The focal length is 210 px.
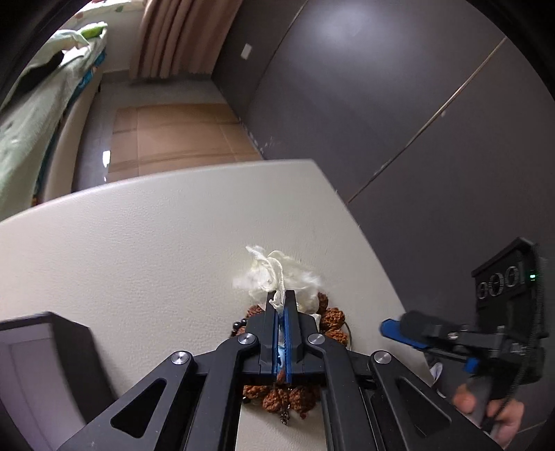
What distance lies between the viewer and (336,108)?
22.52 inches

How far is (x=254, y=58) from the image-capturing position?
0.786 meters

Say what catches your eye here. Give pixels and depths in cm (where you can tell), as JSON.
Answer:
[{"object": "dark open box", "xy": [52, 364]}, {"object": "crumpled white bag", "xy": [278, 274], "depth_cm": 14.9}, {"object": "white table", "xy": [139, 243], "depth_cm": 13.9}, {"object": "dark wall", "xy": [382, 104], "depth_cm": 45.3}]

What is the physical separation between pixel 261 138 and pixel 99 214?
0.905 m

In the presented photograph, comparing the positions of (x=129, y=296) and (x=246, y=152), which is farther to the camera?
(x=246, y=152)

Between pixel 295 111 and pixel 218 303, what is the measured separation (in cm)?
78.5

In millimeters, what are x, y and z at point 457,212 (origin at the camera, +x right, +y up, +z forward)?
(431, 70, 381)

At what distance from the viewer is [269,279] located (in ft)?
0.491

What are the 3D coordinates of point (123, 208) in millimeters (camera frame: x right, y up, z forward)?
(-130, 27, 143)

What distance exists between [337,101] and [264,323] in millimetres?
698

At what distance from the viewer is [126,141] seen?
66.6 cm

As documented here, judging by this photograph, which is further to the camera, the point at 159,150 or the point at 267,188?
the point at 159,150

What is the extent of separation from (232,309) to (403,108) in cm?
59.8

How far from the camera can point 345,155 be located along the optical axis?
23.84 inches

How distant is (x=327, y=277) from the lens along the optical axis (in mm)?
199

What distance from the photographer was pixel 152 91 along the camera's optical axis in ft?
2.885

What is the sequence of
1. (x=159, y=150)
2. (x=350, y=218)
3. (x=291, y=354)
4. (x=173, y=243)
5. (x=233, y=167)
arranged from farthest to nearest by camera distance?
1. (x=159, y=150)
2. (x=350, y=218)
3. (x=233, y=167)
4. (x=173, y=243)
5. (x=291, y=354)

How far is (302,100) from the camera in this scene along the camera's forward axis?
26.10 inches
